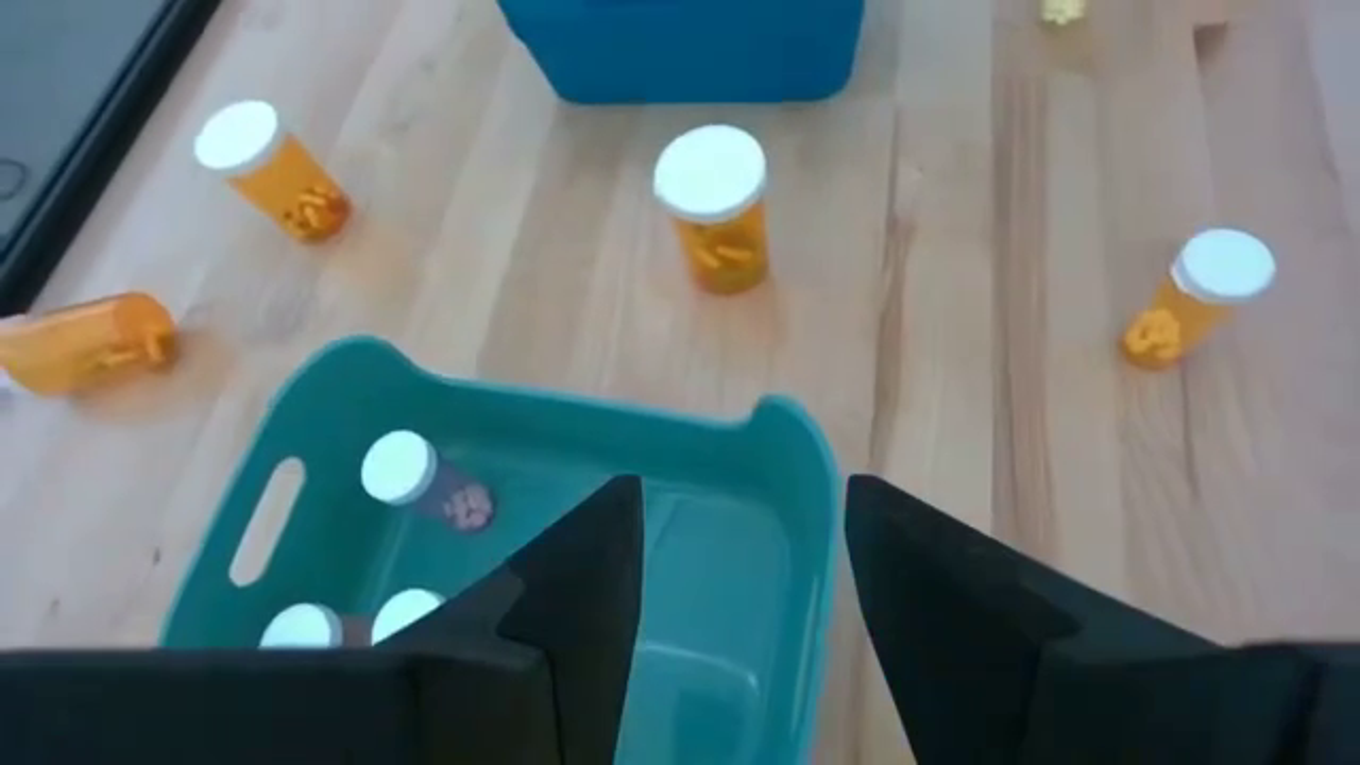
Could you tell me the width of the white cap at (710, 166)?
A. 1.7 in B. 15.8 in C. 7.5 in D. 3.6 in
A
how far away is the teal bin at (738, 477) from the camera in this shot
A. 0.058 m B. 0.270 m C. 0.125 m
B
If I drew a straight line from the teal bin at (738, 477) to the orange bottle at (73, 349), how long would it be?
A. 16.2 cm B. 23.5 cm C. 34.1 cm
C
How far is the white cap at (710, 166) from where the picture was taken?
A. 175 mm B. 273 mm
B
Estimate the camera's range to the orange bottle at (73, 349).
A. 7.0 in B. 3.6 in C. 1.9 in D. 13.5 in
D
